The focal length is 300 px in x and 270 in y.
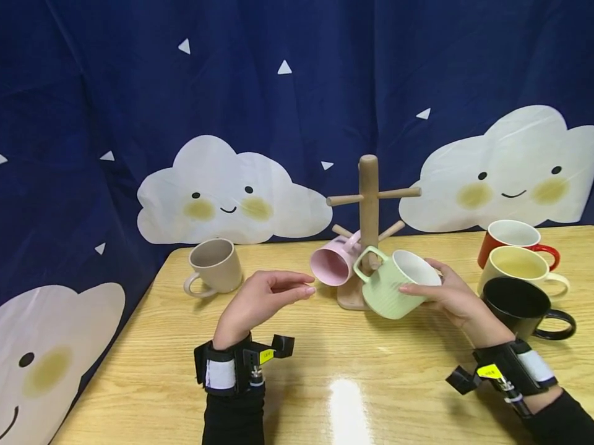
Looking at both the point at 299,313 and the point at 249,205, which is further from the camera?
the point at 249,205

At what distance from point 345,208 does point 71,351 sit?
1.792 ft

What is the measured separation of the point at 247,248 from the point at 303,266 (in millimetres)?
162

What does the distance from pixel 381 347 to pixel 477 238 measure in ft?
1.219

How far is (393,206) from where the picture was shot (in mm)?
630

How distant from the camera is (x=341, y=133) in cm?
54.8

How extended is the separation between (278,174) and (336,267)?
23.9cm

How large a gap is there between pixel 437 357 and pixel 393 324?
0.082 meters

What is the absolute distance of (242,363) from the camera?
0.329 meters

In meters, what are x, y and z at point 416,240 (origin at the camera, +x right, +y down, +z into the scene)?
(0.269, 0.046, 0.663)

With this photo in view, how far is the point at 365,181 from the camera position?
399 millimetres

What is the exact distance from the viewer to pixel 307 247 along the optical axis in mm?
713

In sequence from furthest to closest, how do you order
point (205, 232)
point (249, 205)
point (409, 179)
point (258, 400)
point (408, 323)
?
point (205, 232), point (249, 205), point (409, 179), point (408, 323), point (258, 400)

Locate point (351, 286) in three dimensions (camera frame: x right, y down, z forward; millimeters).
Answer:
(103, 134, 555)

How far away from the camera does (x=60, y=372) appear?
0.437 metres

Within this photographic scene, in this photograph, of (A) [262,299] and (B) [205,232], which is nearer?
(A) [262,299]

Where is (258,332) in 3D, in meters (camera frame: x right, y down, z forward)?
(-0.068, 0.214, 0.520)

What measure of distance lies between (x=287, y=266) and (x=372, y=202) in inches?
11.93

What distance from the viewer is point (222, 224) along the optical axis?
0.710 meters

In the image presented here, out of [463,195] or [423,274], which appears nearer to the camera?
[423,274]

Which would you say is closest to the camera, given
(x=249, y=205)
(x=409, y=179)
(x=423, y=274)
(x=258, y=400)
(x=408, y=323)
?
(x=258, y=400)

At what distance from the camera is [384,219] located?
25.84 inches

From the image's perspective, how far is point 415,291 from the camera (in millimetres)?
402
